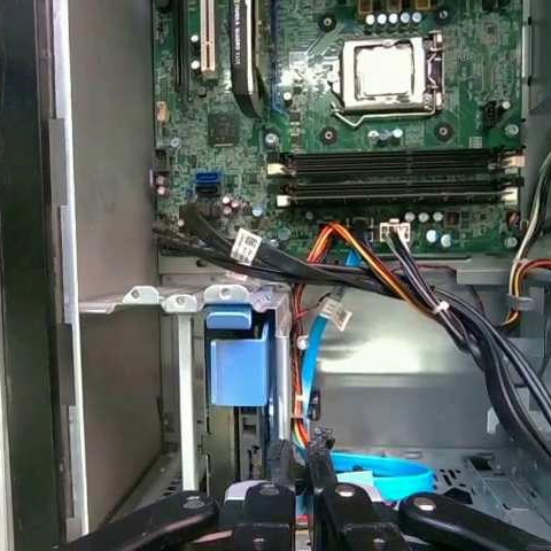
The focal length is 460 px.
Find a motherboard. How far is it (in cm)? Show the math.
Location: (366, 115)
Opposite edges: (156, 127), (520, 127)
Size in the image = 520 - 156 = 364 px
Real size: about 24.3 cm
Depth = focal length * real size / size in the image = 460 * 24.3 / 364 = 30.7 cm
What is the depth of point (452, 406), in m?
0.325
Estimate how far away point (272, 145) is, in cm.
30.7
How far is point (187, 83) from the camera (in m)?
0.310
